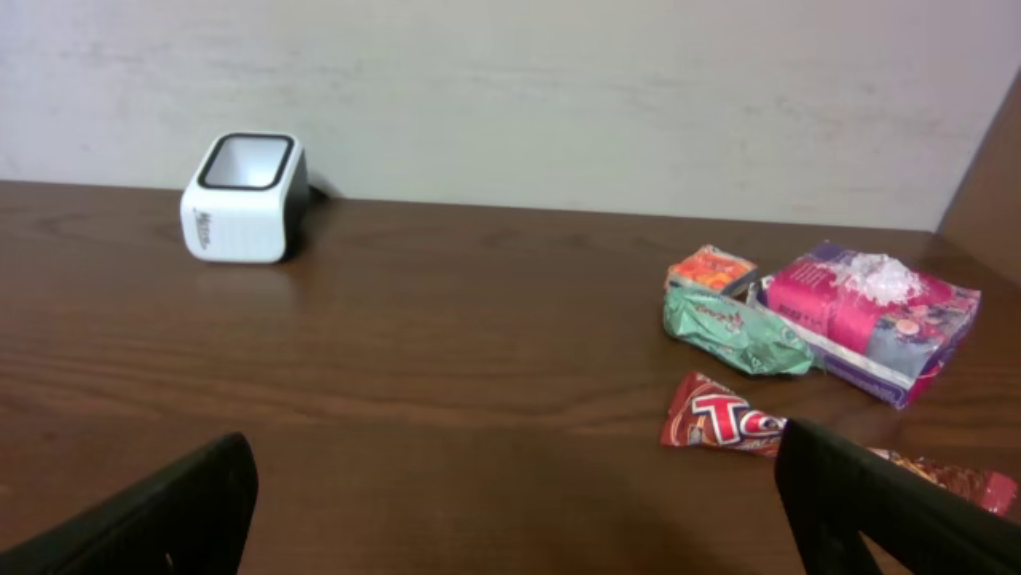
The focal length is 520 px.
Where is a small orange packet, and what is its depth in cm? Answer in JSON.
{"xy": [712, 270], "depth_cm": 44.9}
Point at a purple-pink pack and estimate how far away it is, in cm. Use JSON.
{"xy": [876, 313], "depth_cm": 36.3}
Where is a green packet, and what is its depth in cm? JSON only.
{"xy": [737, 333], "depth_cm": 38.3}
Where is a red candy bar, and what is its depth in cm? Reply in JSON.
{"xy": [737, 419], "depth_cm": 30.2}
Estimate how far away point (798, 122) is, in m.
0.576
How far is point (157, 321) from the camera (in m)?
0.390
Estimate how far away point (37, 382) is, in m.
0.329
